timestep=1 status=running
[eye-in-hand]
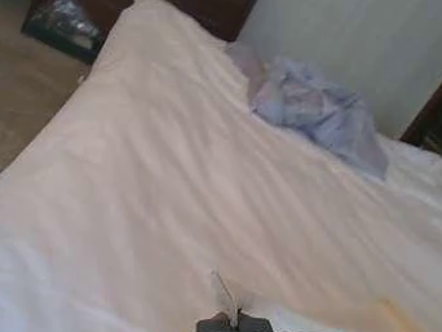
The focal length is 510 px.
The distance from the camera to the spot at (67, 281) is 381 millimetres.
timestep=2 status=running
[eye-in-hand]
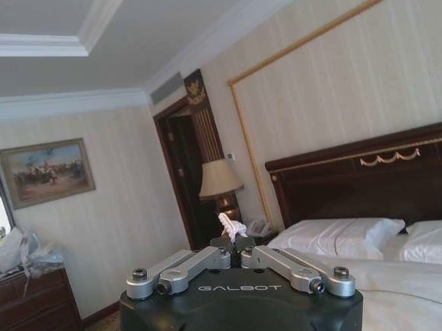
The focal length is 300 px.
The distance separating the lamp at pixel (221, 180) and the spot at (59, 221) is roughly 1789 millimetres.
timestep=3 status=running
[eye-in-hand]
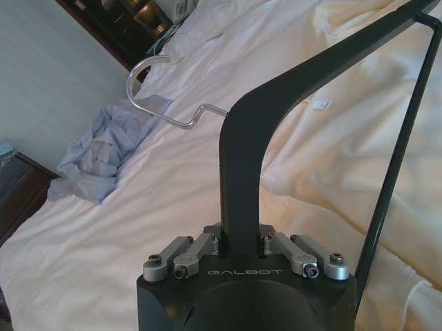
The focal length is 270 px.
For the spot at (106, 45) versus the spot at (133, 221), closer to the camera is the spot at (133, 221).
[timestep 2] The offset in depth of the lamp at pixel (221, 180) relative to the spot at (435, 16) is 1107 millimetres.
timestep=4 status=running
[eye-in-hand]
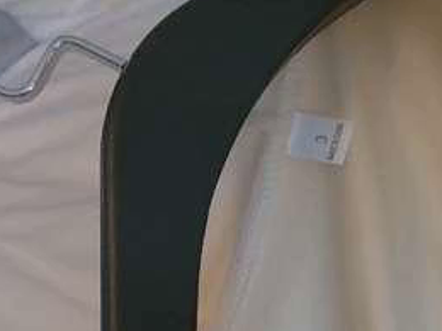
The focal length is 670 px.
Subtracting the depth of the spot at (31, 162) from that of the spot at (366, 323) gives -270 millimetres.
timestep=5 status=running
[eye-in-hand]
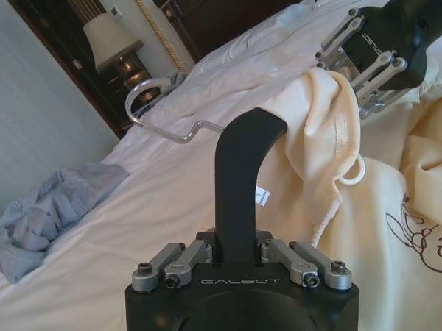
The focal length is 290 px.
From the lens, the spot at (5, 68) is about 2820 millimetres away.
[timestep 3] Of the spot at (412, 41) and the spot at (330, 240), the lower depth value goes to the spot at (330, 240).
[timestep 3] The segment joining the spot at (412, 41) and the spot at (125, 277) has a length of 488 millimetres.
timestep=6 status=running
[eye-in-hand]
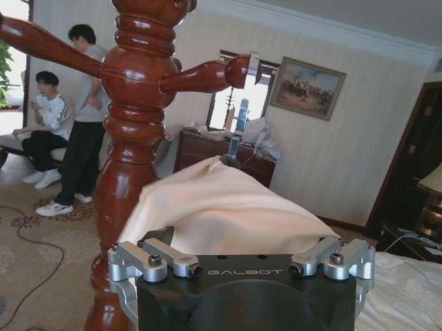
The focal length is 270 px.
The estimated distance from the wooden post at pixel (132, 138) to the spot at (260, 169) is 2899 millimetres.
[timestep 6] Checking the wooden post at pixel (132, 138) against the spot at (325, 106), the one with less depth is the wooden post at pixel (132, 138).
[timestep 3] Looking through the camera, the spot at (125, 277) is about 403 millimetres away.
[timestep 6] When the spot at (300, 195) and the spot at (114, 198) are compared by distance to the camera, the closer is the spot at (114, 198).
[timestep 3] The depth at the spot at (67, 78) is 2924 millimetres.
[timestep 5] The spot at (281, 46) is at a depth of 862 millimetres.
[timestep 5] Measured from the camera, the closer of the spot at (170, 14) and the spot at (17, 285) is the spot at (17, 285).
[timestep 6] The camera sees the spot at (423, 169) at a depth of 3275 millimetres.
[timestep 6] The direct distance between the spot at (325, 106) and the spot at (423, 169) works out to 1407 millimetres.
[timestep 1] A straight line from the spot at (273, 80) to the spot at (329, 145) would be 201 millimetres long.
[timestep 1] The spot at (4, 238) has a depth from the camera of 393 millimetres.
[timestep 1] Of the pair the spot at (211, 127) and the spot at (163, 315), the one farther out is the spot at (211, 127).
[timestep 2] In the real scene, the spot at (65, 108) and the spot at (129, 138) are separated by 781 millimetres, point to point.
